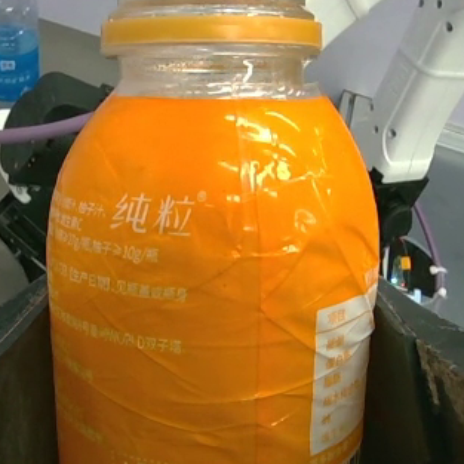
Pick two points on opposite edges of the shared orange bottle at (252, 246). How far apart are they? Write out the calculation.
True span ≈ 5.6 cm
Opposite edges: (48, 246), (377, 246)
Span in the image = 377 - 48 = 329 px
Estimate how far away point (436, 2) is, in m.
0.427
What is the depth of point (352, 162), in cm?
9.9
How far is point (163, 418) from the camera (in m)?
0.088
